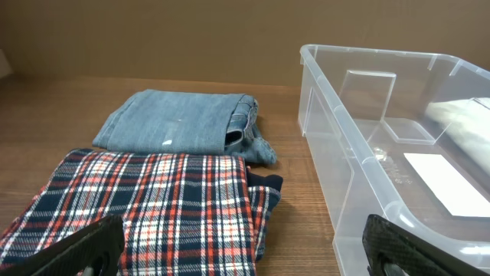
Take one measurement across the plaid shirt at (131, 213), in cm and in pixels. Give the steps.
True size ≈ 23.6 cm
Edges: (28, 208), (266, 220)
Size in the image = √((266 − 28)² + (220 − 208)²) = 238 px
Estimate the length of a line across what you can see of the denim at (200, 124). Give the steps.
True size ≈ 22.7 cm
Edges: (108, 117), (257, 129)
Size in the image = √((257 − 108)² + (129 − 117)²) = 149 px
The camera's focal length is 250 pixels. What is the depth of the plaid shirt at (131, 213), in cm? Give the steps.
Depth = focal length × true size ÷ size in the image = 250 × 23.6 ÷ 238 = 24.8 cm
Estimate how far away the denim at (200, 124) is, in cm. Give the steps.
Depth = focal length × true size ÷ size in the image = 250 × 22.7 ÷ 149 = 38.1 cm
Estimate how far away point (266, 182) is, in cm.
28.0
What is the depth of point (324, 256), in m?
0.262
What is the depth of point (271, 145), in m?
0.416
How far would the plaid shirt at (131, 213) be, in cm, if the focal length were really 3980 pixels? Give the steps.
Depth = focal length × true size ÷ size in the image = 3980 × 23.6 ÷ 238 = 394.7 cm
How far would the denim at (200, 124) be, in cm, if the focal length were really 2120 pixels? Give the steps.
Depth = focal length × true size ÷ size in the image = 2120 × 22.7 ÷ 149 = 323.0 cm
